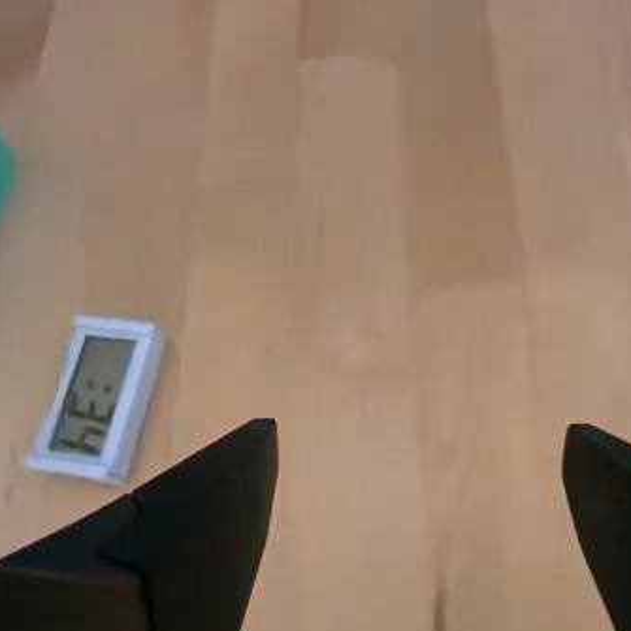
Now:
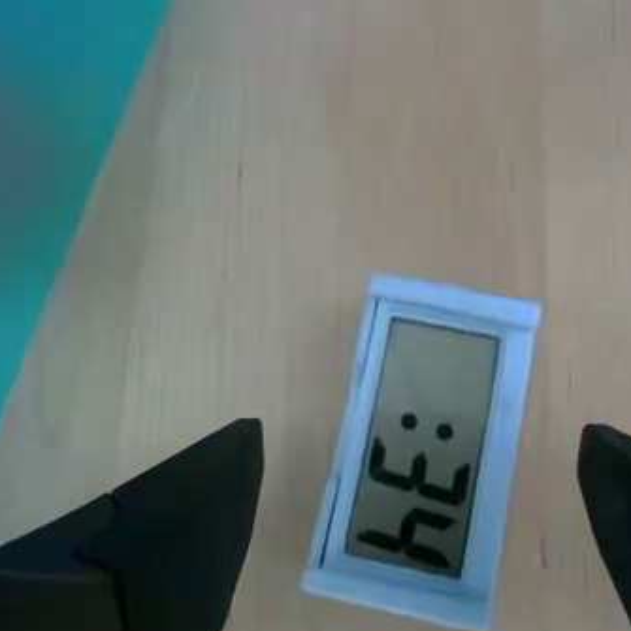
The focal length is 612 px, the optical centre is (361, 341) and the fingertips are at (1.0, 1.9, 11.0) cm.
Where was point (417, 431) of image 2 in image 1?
[95, 390]
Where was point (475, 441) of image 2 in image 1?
[120, 392]
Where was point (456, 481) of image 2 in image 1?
[108, 413]
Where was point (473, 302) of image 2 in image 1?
[125, 324]
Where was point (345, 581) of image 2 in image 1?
[46, 460]
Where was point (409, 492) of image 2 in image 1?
[86, 419]
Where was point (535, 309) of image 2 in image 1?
[152, 325]
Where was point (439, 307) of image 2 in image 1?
[108, 329]
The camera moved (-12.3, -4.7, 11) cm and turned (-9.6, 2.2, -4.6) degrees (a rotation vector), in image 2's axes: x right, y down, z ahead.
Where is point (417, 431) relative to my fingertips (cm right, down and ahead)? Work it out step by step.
Same point in image 1: (95, 390)
Lens distortion: small
Corrected for the turn = (95, 390) rotated by (9.6, -2.2, 4.6) degrees = (67, 264)
Shift in x = 67 - 417 = -350 px
Pixels from centre = 67 - 361 = -294 px
Depth = (focal length * move right - pixels from centre * move ahead) / shift = (612 * (-12.3) - (-294) * 11) / (-350) = (-7527.6 - (-3234)) / (-350) = -4293.6 / (-350) = 12.3 cm
Right of the camera = (x - centre x) * depth / focal length = (417 - 361) * 12.3 / 612 = 1.1 cm
Down from the camera = (y - centre y) * depth / focal length = (431 - 341) * 12.3 / 612 = 1.8 cm
Offset = (right, down, depth) - fingertips = (1.1, 1.8, 12.3) - (1.0, 1.9, 11.0) = (0.1, -0.1, 1.3) cm
Would the fingertips close on that exact spot? maybe
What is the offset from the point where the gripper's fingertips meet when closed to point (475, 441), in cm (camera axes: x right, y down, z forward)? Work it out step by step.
Same point in image 1: (120, 392)
Lens distortion: small
Corrected for the turn = (120, 392) rotated by (9.6, -2.2, 4.6) degrees = (92, 268)
Shift in x = 92 - 475 = -383 px
Pixels from centre = 92 - 361 = -269 px
Depth = (focal length * move right - pixels from centre * move ahead) / shift = (612 * (-12.3) - (-269) * 11) / (-383) = (-7527.6 - (-2959)) / (-383) = -4568.6 / (-383) = 11.9 cm
Right of the camera = (x - centre x) * depth / focal length = (475 - 361) * 11.9 / 612 = 2.2 cm
Down from the camera = (y - centre y) * depth / focal length = (441 - 341) * 11.9 / 612 = 1.9 cm
Offset = (right, down, depth) - fingertips = (2.2, 1.9, 11.9) - (1.0, 1.9, 11.0) = (1.2, 0.0, 0.9) cm
Would the fingertips close on that exact spot? maybe
